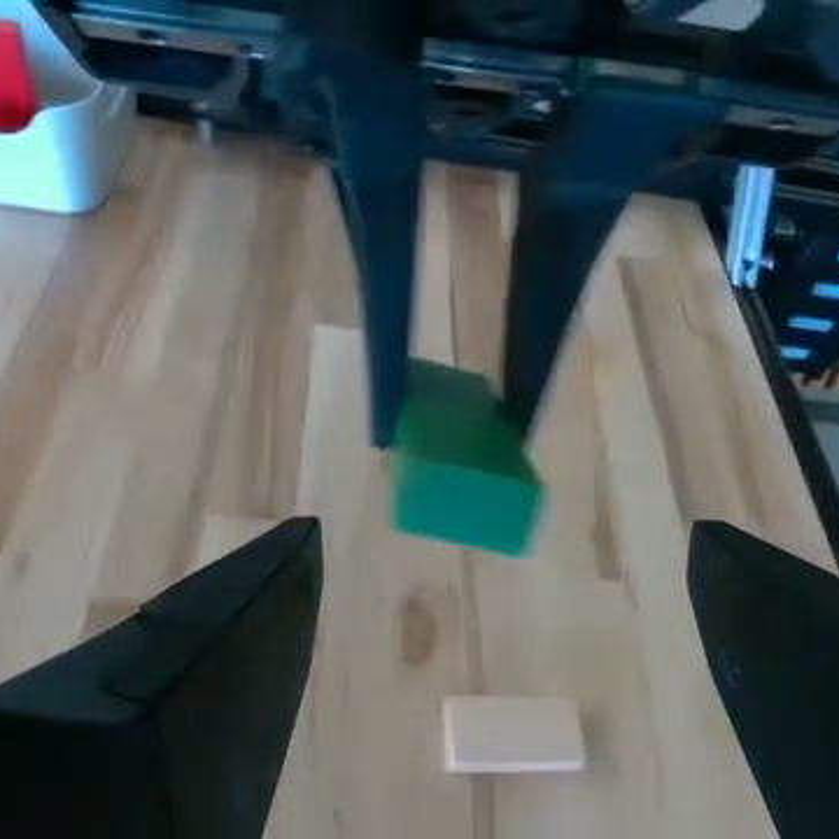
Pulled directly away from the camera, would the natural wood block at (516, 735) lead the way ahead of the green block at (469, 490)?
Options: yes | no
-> yes
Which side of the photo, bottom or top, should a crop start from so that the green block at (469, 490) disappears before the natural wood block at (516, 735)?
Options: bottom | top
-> top
